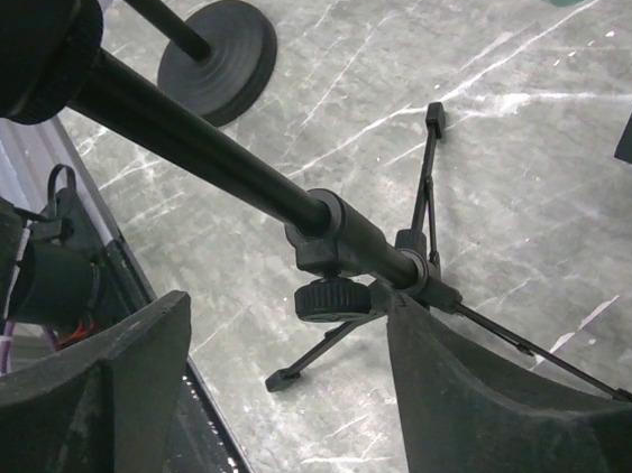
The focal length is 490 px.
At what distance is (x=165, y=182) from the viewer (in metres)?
0.392

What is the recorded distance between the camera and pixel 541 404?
65mm

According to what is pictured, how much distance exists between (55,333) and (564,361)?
36.9 cm

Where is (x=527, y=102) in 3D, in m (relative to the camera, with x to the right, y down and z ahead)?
(0.120, -0.076, 0.280)

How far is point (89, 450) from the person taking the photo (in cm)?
8.1

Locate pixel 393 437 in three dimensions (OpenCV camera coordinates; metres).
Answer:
(0.042, 0.110, 0.265)

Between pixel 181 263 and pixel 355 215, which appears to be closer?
pixel 355 215

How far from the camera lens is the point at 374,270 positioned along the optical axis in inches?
6.47

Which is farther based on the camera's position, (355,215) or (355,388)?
(355,388)

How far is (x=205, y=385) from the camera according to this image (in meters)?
0.326

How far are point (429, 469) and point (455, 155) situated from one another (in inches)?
8.80

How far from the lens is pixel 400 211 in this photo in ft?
0.973

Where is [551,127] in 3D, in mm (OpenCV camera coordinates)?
(130, -60, 270)

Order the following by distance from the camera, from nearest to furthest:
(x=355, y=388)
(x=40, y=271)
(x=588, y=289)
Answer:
(x=588, y=289)
(x=355, y=388)
(x=40, y=271)

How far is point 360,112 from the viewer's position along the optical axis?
0.327 metres

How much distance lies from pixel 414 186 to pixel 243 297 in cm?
13.5

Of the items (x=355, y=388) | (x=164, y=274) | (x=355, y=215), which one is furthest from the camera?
(x=164, y=274)

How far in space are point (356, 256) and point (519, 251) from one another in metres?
0.150

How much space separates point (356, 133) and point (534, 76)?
0.110 metres

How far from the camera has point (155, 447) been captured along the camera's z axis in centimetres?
11.5

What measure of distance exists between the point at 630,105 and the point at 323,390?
228 millimetres

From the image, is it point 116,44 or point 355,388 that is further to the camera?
point 116,44

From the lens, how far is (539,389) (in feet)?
0.247
